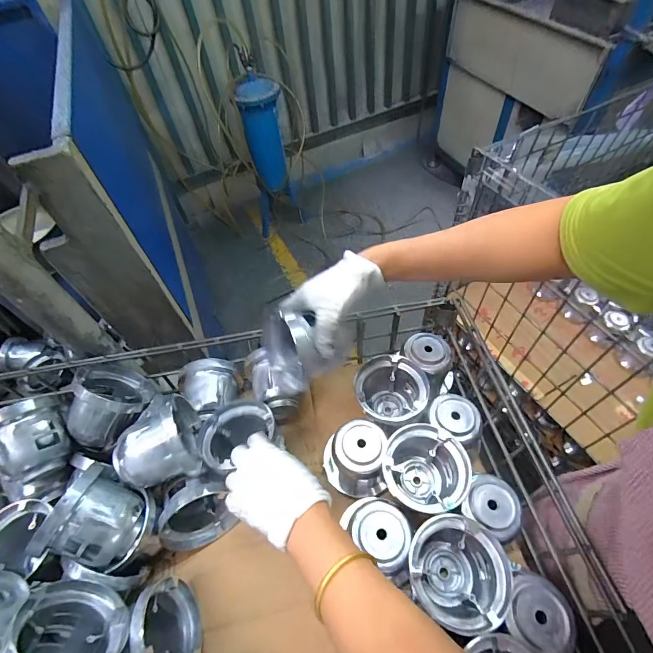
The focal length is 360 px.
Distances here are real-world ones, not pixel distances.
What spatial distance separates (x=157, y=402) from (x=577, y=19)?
1729mm

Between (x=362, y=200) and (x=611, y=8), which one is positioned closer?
(x=611, y=8)

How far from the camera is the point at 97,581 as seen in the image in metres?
0.373

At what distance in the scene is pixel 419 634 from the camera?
0.232 meters

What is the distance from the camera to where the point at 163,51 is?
1446mm

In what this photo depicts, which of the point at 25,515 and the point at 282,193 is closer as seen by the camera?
the point at 25,515

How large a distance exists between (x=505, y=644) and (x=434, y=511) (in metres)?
0.113

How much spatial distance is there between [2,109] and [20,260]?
1.097m

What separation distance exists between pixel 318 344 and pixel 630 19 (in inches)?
62.81

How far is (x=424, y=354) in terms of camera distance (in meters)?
0.496

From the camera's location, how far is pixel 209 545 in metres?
0.448

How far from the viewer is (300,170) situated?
185.1 centimetres

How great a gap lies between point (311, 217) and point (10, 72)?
1.242 metres

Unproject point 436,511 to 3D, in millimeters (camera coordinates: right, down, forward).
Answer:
(115, 193, 380)

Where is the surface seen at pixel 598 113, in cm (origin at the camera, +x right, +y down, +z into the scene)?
(59.6, -46.6, 79.6)

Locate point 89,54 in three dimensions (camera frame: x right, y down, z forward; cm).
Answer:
(-80.0, -91.7, 122.6)

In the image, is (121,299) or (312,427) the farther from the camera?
(121,299)

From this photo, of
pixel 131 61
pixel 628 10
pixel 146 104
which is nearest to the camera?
pixel 628 10

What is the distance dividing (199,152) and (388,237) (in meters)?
1.053

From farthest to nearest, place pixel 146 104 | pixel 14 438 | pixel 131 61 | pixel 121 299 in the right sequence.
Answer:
pixel 146 104
pixel 131 61
pixel 121 299
pixel 14 438

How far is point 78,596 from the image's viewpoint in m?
0.358

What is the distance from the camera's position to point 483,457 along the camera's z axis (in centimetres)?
48.7

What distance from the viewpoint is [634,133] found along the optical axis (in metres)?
0.962
